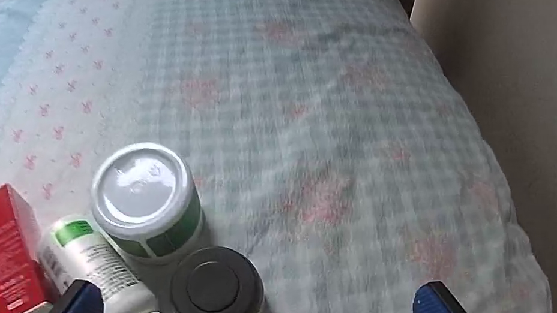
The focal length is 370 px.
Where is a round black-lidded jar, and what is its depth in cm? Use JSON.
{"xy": [216, 285], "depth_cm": 19.8}
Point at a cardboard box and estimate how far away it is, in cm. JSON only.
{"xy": [6, 229], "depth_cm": 21.6}
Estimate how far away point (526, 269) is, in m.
0.249
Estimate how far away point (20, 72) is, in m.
0.348
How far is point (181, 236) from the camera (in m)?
0.231
